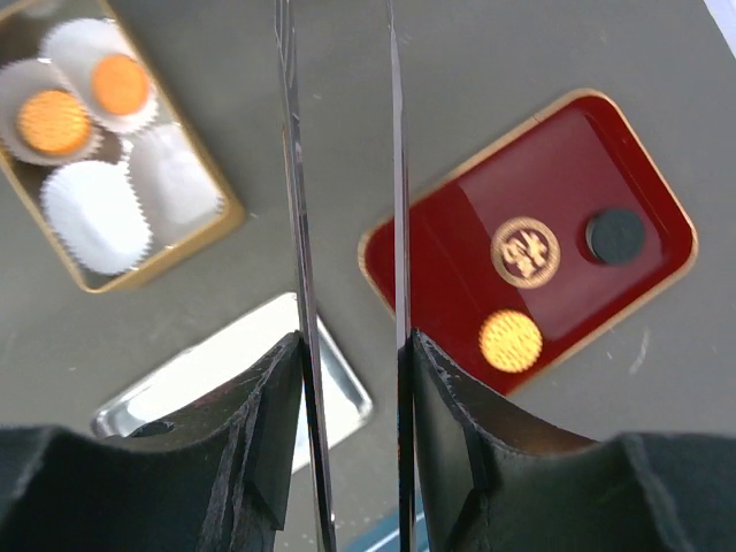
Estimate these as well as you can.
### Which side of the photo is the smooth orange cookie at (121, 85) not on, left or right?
right

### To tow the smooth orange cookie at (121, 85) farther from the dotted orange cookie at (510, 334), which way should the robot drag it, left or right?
left

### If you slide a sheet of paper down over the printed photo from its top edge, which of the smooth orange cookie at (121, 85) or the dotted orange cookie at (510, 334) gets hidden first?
the smooth orange cookie

